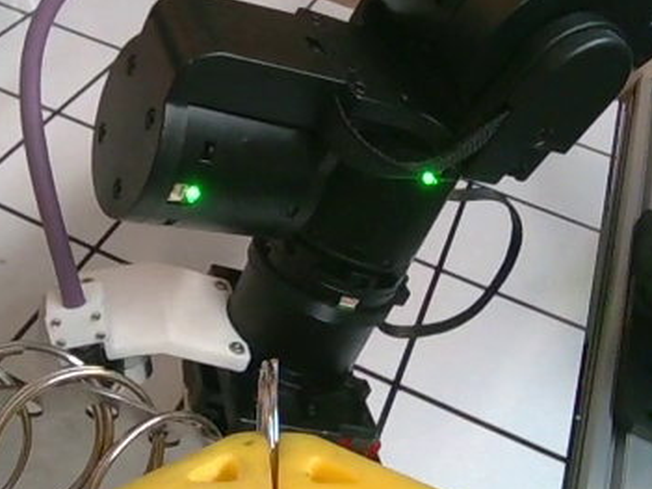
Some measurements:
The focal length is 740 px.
At what distance from the camera does pixel (x=569, y=426) appear? -> Maybe 0.432 meters.
At what distance from the camera does pixel (x=329, y=201) appear? -> Maybe 0.239 meters.
At what distance from the camera does pixel (x=409, y=380) appear? -> Maybe 0.431 meters.
At what distance from the camera does pixel (x=571, y=164) appear? -> Maybe 0.604 meters.
At what distance from the camera does pixel (x=277, y=127) appear? -> Maybe 0.211 meters.
At what distance from the camera does pixel (x=381, y=131) appear? -> Maybe 0.217 meters.
Depth estimate for pixel (x=415, y=129), please. -> It's about 0.217 meters away.
If I drew a straight line from pixel (x=381, y=131) to pixel (x=277, y=127), how long would it be? -> I get 0.031 meters.
